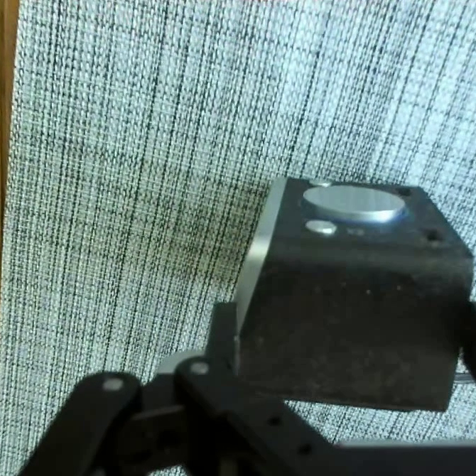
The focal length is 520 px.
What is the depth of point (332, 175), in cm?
25.4
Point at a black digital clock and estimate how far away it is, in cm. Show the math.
Location: (357, 305)
Edge pixels: (238, 281), (465, 305)
Size in the image = √((465 − 238)² + (305 − 281)²) = 228 px
Physical size ≈ 6.8 cm
Distance from the camera = focal length × physical size / size in the image = 520 × 6.8 / 228 = 15.5 cm
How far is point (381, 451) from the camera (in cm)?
9.5
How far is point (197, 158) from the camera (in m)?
0.256
